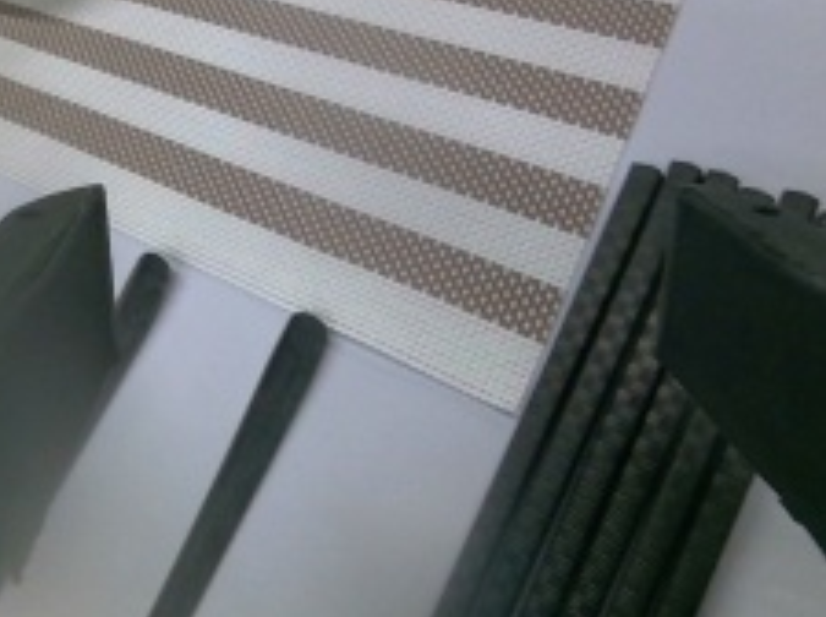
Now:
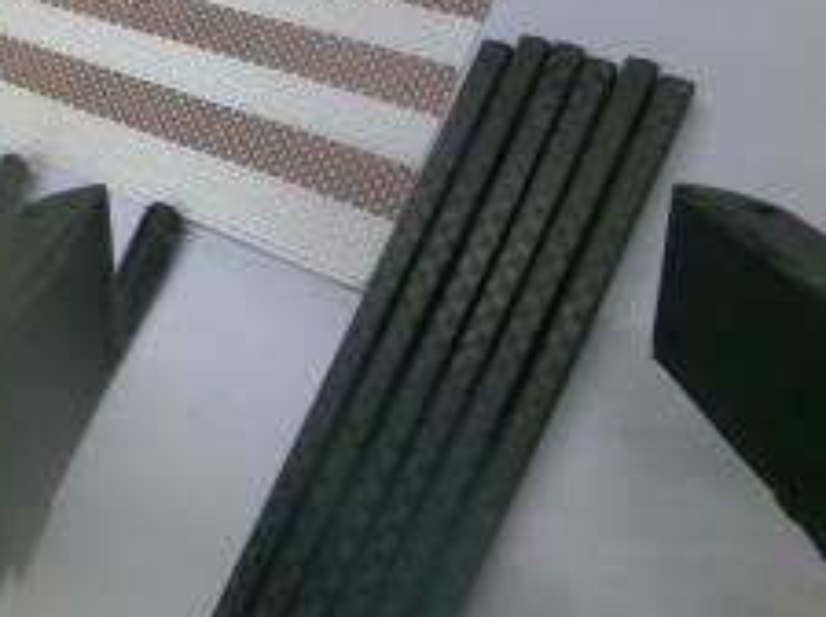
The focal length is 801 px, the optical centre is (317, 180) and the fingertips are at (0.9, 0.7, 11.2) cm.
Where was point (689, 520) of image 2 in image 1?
out of view
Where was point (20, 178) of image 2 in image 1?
[160, 277]
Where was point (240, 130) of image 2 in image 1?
[381, 239]
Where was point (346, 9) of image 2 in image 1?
[480, 117]
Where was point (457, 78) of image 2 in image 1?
[603, 199]
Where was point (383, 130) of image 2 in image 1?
[528, 248]
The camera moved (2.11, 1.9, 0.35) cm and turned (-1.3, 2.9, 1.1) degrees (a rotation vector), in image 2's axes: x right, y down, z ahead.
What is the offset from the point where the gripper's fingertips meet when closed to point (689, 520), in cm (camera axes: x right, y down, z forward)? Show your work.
Match in image 1: out of view, so can't triangulate
Depth by eye ~ 11.7 cm
Right of the camera = (x - centre x) * depth / focal length = (689 - 317) * 11.7 / 801 = 5.4 cm
Down from the camera = (y - centre y) * depth / focal length = (520 - 180) * 11.7 / 801 = 5.0 cm
From the fingertips = (right, down, depth) - fingertips = (5.4, 5.0, 11.7) - (0.9, 0.7, 11.2) = (4.5, 4.3, 0.5) cm
Would the fingertips close on that exact spot? no
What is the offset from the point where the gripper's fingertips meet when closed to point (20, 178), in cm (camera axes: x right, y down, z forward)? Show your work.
Match in image 1: (160, 277)
Lens distortion: small
Without the rotation = (160, 277) rotated by (1.3, -2.9, -1.1) degrees = (120, 263)
Parallax in x = 120 - 20 = 100 px
Pixels from centre = 120 - 317 = -197 px
Depth = (focal length * move right - pixels from centre * move ahead) / parallax = (801 * 2.11 - (-197) * 0.35) / 100 = (1690.11 - (-68.95)) / 100 = 1759.06 / 100 = 17.6 cm
Right of the camera = (x - centre x) * depth / focal length = (20 - 317) * 17.6 / 801 = -6.5 cm
Down from the camera = (y - centre y) * depth / focal length = (178 - 180) * 17.6 / 801 = 0.0 cm
From the fingertips = (right, down, depth) - fingertips = (-6.5, 0.0, 17.6) - (0.9, 0.7, 11.2) = (-7.4, -0.7, 6.4) cm
Would the fingertips close on that exact spot? no
